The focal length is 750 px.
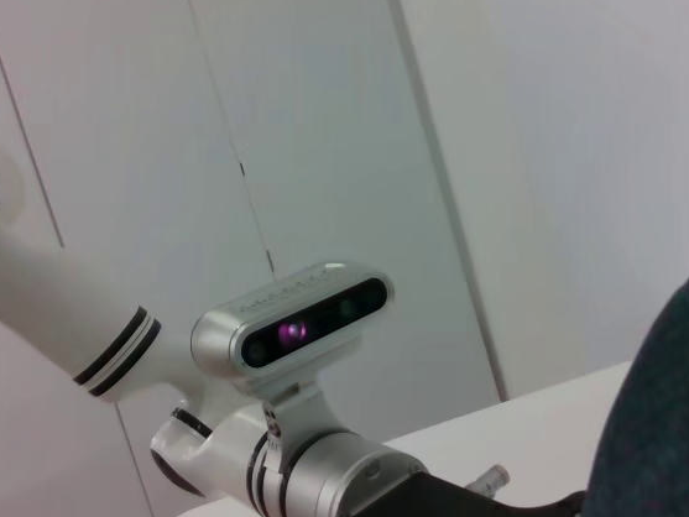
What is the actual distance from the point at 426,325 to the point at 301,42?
1.750 ft

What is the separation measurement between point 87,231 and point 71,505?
455 millimetres

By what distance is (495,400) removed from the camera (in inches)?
52.49

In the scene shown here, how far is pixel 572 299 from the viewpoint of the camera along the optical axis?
994mm

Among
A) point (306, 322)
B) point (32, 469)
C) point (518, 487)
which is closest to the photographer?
point (306, 322)

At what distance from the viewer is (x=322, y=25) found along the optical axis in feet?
4.193

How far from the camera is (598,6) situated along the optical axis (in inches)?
28.81

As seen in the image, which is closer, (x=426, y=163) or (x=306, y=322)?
(x=306, y=322)

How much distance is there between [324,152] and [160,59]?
309mm

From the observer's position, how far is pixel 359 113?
129.0 cm

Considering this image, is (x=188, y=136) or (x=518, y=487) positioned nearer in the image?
(x=518, y=487)

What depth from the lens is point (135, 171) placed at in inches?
49.32

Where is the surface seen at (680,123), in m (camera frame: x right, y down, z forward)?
(0.299, -0.120, 0.667)

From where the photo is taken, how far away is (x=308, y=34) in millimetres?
1277

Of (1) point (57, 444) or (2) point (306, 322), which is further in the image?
(1) point (57, 444)

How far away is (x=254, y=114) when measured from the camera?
127.2cm

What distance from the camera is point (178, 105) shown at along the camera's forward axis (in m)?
1.258

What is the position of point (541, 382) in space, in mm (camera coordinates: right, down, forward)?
(314, 198, 1191)

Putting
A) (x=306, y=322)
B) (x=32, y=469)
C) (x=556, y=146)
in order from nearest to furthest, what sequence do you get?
(x=306, y=322) → (x=556, y=146) → (x=32, y=469)

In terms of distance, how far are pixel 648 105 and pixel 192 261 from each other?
0.797m

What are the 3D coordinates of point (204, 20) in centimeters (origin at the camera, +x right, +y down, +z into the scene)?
(-23.2, -39.6, 126.0)

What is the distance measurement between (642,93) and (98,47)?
88.6 centimetres

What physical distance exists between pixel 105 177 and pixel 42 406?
39.0 cm
